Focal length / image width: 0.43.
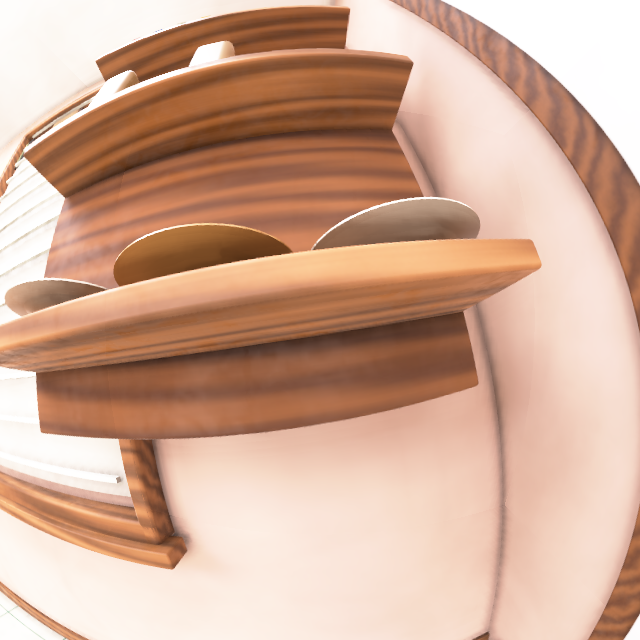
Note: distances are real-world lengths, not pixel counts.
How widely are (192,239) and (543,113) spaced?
43.2 cm

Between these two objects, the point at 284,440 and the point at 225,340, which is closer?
the point at 225,340

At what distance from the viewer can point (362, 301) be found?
0.20 m

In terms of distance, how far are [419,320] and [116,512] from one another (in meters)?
0.68

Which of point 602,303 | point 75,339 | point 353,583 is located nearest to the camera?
point 75,339

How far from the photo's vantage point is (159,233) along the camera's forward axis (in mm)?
159

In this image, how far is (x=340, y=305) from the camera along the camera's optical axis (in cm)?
20.1

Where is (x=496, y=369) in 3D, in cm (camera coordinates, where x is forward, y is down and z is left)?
(49.3, 10.6, -37.6)

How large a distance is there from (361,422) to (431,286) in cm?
35.9

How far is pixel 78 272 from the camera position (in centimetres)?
31.0

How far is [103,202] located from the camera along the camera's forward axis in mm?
342

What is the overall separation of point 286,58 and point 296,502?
0.72 m

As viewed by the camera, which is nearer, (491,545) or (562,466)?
(562,466)

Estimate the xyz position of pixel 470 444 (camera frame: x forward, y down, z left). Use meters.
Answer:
(0.474, 0.262, -0.317)

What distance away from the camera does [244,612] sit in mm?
348

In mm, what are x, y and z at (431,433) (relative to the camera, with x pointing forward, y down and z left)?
(477, 224, -220)

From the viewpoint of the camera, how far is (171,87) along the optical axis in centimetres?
24.4

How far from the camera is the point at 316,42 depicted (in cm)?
45.2

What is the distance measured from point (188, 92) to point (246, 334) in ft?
1.18

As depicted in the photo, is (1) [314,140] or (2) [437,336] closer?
(2) [437,336]

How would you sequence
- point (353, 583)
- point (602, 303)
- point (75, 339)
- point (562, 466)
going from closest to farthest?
point (75, 339) < point (602, 303) < point (562, 466) < point (353, 583)

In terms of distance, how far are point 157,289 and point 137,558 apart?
21.34 inches

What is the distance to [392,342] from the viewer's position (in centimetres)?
31.2
